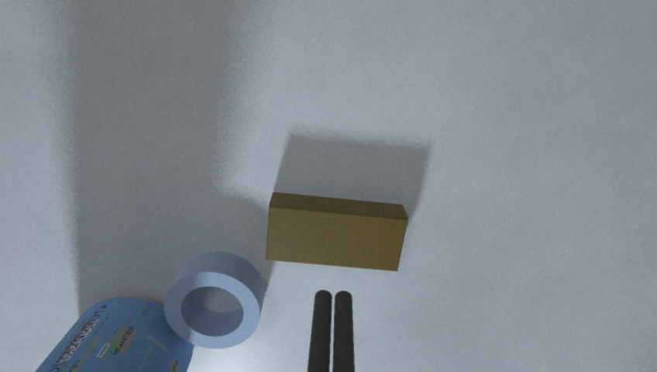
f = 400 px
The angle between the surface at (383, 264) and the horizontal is 0°.
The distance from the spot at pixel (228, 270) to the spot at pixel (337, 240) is 0.057 m.
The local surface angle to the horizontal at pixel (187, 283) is 0°.
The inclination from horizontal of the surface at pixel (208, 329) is 90°.
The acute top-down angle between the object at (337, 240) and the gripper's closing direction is 5°.
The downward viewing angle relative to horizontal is 68°.
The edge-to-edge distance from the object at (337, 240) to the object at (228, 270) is 0.016 m.
